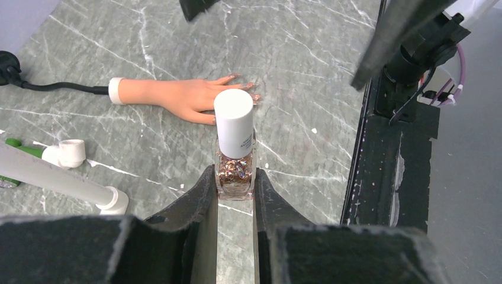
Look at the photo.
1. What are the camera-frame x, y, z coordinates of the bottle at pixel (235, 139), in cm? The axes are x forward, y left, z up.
(10.4, 0.6, 0.2)
